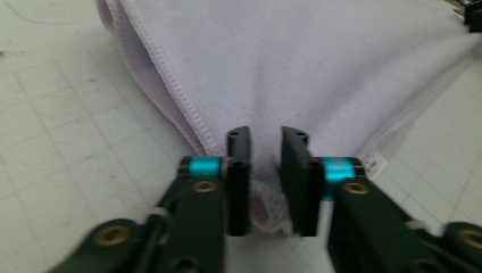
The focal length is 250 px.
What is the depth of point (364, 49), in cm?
19.8
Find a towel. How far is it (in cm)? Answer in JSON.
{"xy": [322, 66], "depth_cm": 17.2}
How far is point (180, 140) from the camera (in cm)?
13.1
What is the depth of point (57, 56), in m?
0.148
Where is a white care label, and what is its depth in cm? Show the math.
Location: (375, 163)
Endpoints: (367, 158), (381, 171)
Span in pixels = sqrt((381 - 367)^2 + (171 - 158)^2) = 19 px
Physical span ≈ 1.2 cm
Distance = focal length * physical span / span in pixels = 250 * 1.2 / 19 = 15.8 cm
